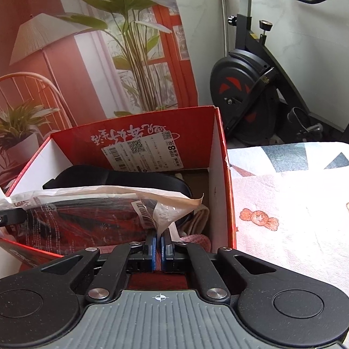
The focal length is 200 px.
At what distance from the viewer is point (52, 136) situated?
32.8cm

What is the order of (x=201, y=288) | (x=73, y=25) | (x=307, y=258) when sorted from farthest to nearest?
(x=73, y=25)
(x=307, y=258)
(x=201, y=288)

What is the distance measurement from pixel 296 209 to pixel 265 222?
6.0 centimetres

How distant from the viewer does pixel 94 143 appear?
0.332 meters

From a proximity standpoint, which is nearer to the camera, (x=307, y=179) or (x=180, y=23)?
(x=307, y=179)

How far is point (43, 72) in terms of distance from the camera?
0.484m

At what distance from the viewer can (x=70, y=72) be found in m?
0.534

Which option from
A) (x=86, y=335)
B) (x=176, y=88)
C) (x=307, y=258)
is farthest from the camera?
(x=176, y=88)

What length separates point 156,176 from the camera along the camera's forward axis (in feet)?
0.965

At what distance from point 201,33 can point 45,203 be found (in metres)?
1.196

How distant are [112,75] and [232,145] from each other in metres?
0.768

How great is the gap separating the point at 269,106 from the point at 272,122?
0.270ft

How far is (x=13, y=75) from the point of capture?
42.6 centimetres

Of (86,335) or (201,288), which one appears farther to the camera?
(201,288)

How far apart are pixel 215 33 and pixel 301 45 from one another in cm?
52.6

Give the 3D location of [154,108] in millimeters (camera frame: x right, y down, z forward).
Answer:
(-77, -261, 765)

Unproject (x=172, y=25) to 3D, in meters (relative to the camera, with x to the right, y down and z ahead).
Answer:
(0.006, -0.553, 0.588)

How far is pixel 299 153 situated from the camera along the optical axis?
361mm

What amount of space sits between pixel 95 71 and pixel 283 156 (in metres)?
0.610

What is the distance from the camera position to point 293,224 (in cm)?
25.3

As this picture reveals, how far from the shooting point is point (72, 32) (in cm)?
45.4

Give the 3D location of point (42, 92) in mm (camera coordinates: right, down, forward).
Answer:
(-428, -285, 519)

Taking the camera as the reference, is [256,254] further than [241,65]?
No
